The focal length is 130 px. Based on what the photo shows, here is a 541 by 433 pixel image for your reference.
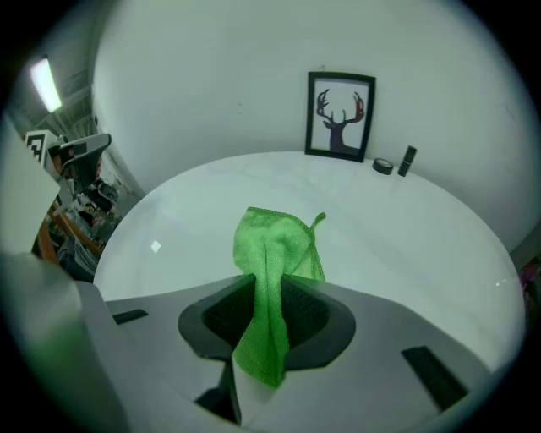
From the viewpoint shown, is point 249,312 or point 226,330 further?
point 249,312

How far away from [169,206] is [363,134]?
0.480m

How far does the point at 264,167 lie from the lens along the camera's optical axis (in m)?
0.293

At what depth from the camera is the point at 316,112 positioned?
0.248 metres

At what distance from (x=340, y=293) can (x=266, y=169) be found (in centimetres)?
27.4

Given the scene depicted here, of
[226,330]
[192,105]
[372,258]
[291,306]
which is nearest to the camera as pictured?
[226,330]

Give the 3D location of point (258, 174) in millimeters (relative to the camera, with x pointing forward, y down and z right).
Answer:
(276, -89, -28)

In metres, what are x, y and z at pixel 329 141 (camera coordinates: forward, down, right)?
(0.277, -0.183, 0.146)

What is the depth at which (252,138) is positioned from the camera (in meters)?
0.381

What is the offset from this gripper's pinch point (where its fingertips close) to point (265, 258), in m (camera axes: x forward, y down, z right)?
(0.007, -0.013, 0.003)

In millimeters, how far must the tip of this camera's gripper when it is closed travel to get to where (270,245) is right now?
27

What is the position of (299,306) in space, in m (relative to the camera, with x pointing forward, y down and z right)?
(0.077, 0.065, 0.020)

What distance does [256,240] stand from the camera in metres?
0.124

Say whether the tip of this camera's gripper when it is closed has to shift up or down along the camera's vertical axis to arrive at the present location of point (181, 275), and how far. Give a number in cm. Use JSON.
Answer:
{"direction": "down", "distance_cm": 2.8}

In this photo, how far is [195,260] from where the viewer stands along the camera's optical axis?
0.154 m

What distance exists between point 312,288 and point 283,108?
397 mm

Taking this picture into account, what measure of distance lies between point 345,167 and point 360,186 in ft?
0.246

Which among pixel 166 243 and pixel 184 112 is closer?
pixel 166 243

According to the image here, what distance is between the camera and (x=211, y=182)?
28.5 centimetres

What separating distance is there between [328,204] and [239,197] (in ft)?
0.508

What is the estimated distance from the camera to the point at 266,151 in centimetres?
38.8

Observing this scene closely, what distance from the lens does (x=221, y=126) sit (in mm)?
389

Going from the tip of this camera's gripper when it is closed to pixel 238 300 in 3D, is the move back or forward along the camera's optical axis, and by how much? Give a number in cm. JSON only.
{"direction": "back", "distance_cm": 2.8}

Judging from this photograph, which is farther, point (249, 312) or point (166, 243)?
point (166, 243)

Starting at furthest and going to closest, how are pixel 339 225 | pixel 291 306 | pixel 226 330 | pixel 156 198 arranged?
pixel 156 198, pixel 339 225, pixel 291 306, pixel 226 330

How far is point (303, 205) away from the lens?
0.646ft

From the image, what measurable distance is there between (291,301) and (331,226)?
0.116m
